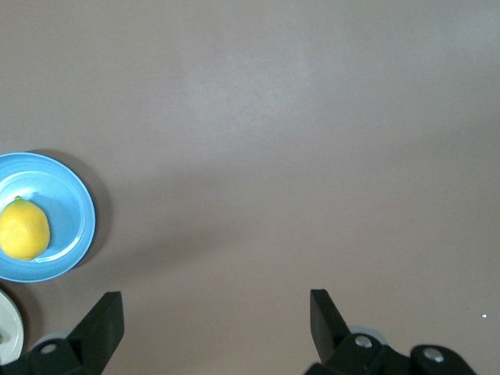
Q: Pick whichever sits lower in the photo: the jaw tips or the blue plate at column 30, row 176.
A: the jaw tips
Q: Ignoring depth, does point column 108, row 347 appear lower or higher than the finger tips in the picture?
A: lower
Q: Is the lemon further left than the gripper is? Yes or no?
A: yes
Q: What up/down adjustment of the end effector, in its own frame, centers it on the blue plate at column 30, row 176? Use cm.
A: up by 2.5 centimeters
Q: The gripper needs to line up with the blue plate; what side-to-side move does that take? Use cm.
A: left by 30.2 centimeters
